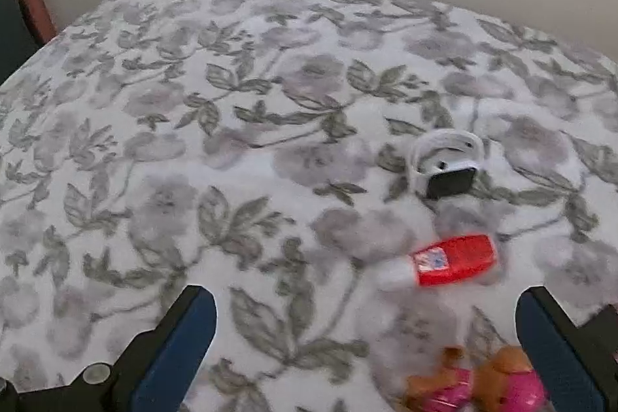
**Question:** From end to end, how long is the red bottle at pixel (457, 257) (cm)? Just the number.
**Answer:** 7.7

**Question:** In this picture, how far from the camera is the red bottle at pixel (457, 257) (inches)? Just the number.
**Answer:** 9.5

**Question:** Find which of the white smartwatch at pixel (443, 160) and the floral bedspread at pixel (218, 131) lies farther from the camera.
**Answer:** floral bedspread

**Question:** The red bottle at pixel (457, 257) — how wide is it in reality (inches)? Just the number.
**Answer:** 1.0

